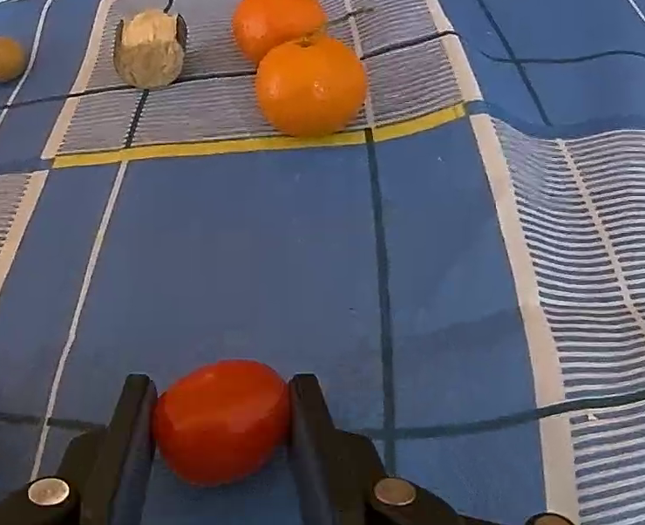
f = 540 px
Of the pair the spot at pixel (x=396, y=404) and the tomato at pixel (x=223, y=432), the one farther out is the spot at pixel (x=396, y=404).
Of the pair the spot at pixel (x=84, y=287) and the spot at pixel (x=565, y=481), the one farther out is the spot at pixel (x=84, y=287).
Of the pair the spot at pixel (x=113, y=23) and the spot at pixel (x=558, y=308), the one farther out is the spot at pixel (x=113, y=23).
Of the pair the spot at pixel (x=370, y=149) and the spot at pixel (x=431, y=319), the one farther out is the spot at pixel (x=370, y=149).
